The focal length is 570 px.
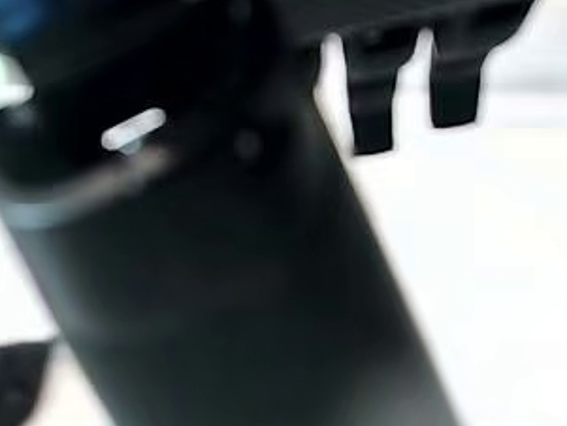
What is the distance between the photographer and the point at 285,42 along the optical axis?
0.069 m

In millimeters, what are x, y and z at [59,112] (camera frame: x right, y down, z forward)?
(-27, -12, 66)

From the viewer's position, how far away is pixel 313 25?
3.25 inches

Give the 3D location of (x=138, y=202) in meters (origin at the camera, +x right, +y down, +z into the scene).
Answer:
(-0.017, -0.001, 0.066)

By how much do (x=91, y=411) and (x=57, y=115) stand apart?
1.136 ft

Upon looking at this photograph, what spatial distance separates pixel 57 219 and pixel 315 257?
0.106ft

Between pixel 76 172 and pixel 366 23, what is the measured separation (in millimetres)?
48

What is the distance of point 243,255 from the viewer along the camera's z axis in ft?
0.233

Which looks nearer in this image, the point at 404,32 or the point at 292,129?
the point at 292,129

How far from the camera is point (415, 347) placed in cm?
8.6

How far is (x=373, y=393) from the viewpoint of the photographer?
0.082 metres

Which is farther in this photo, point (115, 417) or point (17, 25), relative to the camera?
point (115, 417)

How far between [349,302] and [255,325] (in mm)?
13

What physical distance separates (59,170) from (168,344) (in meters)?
0.026

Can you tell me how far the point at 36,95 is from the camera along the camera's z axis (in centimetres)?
6.5

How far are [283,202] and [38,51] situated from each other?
0.112 feet

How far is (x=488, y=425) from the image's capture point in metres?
0.345

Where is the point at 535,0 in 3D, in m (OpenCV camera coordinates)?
(0.045, -0.038, 0.102)

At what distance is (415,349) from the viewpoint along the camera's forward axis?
86 mm

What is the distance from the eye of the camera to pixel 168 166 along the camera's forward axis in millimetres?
65
